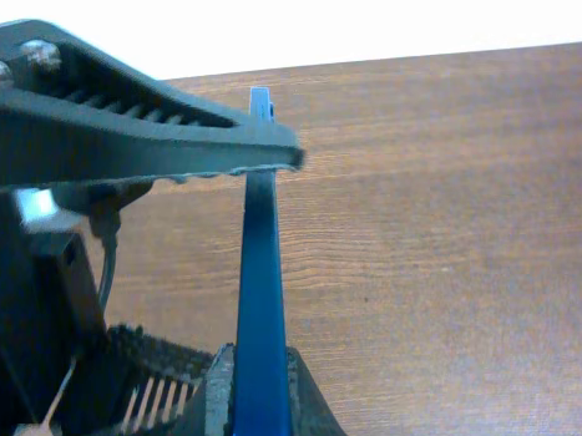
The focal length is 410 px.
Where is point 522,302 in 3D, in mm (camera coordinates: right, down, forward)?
(198, 72, 357)

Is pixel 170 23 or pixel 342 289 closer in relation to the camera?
pixel 342 289

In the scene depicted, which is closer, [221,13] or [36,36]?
[36,36]

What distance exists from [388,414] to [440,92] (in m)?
0.328

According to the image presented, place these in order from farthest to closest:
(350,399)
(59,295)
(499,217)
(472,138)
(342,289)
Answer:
(472,138) > (499,217) > (342,289) > (350,399) > (59,295)

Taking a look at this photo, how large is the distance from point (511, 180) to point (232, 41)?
315 millimetres

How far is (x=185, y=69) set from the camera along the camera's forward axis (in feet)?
1.484

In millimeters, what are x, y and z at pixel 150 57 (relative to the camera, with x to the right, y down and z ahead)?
(-154, -175, 432)

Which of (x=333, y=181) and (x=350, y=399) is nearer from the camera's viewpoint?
(x=350, y=399)

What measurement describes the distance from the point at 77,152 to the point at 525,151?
17.45 inches

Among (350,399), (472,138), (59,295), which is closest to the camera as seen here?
(59,295)

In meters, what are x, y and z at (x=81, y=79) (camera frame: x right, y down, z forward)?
(-0.054, -0.036, 0.101)

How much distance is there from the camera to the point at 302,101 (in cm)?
44.6

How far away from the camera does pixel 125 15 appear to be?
0.382 metres

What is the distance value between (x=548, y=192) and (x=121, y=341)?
40.2 cm

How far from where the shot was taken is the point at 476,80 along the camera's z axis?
45.4 cm

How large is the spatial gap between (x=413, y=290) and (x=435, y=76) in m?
0.247

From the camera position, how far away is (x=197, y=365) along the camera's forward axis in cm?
14.9

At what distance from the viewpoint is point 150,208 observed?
0.395m

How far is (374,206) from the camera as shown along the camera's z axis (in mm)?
395

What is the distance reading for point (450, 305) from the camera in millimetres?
355

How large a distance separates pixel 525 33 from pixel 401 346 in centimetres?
37.0

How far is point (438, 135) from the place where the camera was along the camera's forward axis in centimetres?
42.6
